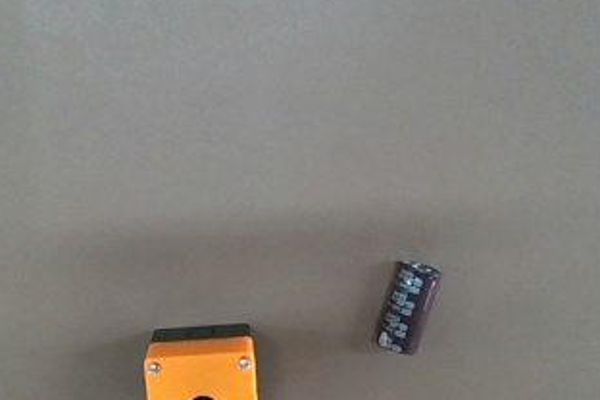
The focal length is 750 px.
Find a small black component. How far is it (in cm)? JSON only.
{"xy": [410, 306], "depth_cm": 51.6}
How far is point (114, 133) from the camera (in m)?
0.513
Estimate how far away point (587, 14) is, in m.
0.501
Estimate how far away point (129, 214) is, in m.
0.524
